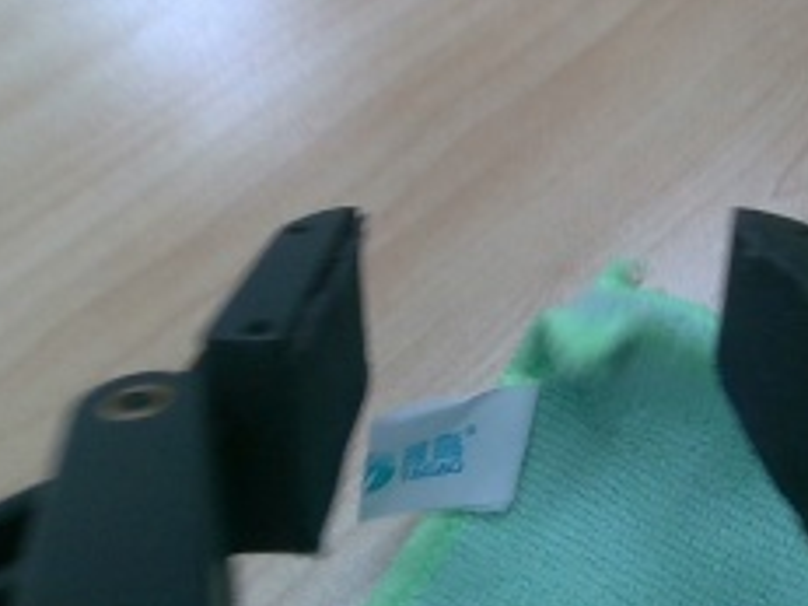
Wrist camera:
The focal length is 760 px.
Actual length of the small white label, please. No need to be exact. Spell it out. -> Three centimetres
Report the depth value at the green towel. No need to be exact. Spell it out. -> Fourteen centimetres
In this image, is the small white label narrower than 0.97 centimetres? -> No
Say the depth of the small white label. No need to be exact. Spell it out. -> Fifteen centimetres
